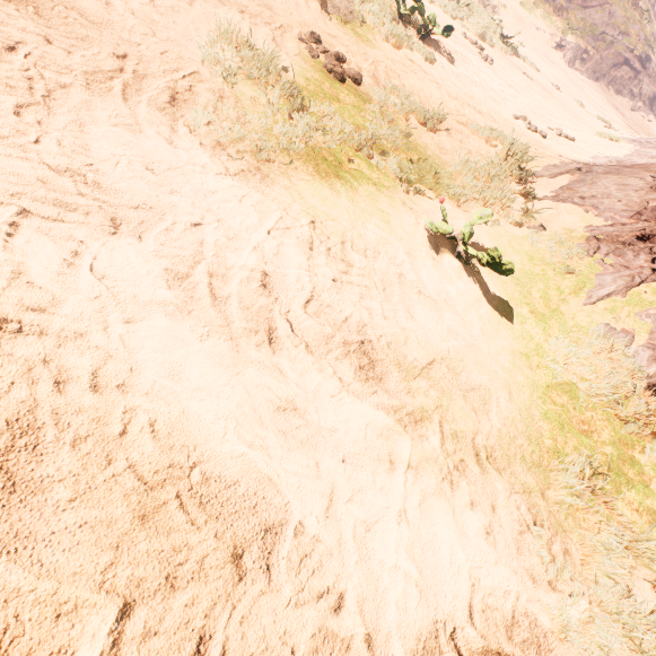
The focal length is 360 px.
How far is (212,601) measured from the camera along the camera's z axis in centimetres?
101

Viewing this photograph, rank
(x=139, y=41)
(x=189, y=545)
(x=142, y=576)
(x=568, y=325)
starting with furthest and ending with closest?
(x=568, y=325), (x=139, y=41), (x=189, y=545), (x=142, y=576)

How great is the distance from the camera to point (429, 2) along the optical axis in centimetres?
1074

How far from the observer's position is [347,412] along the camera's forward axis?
156 centimetres

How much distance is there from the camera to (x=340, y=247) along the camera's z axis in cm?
218

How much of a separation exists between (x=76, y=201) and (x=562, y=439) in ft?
9.25

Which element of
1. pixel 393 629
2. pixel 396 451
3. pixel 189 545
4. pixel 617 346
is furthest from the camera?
pixel 617 346

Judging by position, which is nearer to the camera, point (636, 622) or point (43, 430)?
point (43, 430)

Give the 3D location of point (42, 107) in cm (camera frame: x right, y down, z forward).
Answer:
(-137, -105, 172)

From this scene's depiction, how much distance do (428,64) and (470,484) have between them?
693 centimetres

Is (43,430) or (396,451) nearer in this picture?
(43,430)

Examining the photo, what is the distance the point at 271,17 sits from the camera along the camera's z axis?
3.83m

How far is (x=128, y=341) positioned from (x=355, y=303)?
1.12 metres

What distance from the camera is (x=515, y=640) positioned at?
1365 mm

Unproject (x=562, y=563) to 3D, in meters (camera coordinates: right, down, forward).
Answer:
(1.08, 1.08, 1.67)

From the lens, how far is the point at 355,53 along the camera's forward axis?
4571 millimetres

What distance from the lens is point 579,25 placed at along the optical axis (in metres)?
24.5

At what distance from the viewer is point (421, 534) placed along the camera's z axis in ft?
4.68

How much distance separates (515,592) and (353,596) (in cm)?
76

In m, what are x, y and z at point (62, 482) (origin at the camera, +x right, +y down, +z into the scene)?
(-0.75, 0.44, 1.01)

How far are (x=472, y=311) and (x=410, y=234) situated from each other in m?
0.72

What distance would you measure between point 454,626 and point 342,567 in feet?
1.60

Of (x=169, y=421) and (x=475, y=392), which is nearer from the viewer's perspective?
(x=169, y=421)
